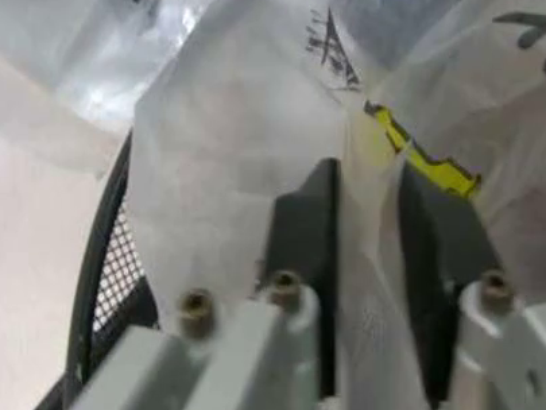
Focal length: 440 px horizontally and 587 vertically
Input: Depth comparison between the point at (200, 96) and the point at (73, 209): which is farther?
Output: The point at (73, 209).
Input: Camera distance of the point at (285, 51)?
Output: Around 18.0 cm.
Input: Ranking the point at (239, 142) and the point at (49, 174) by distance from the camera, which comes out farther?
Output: The point at (49, 174).
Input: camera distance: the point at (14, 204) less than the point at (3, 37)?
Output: No.
